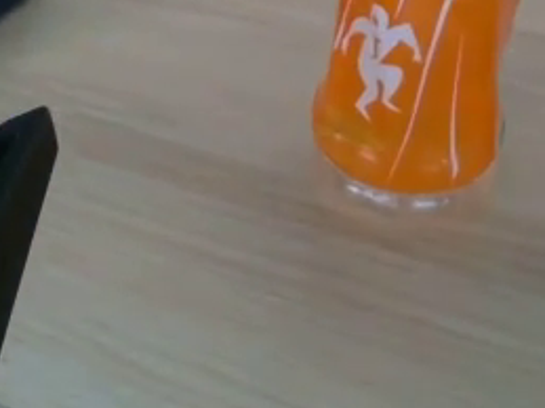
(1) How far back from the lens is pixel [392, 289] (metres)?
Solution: 0.23
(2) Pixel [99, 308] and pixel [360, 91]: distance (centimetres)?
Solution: 11
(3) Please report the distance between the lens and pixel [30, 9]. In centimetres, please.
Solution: 37
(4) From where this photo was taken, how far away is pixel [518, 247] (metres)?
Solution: 0.24
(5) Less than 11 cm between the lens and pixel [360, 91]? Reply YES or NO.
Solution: NO
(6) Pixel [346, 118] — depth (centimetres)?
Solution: 22
